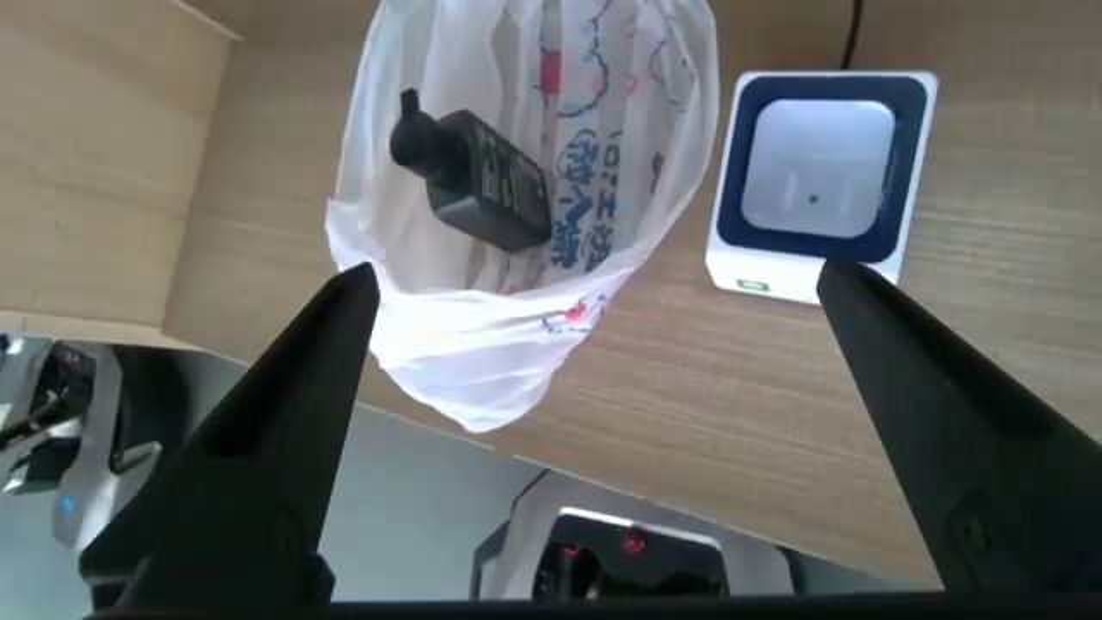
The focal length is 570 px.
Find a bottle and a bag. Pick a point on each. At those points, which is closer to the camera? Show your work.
Bottle: at (484, 181), depth ~ 33.3 cm
Bag: at (588, 74), depth ~ 41.7 cm
Comparison: 33.3 < 41.7
Answer: bottle
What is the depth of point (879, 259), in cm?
26.9
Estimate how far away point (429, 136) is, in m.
0.304
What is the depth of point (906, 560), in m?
0.296
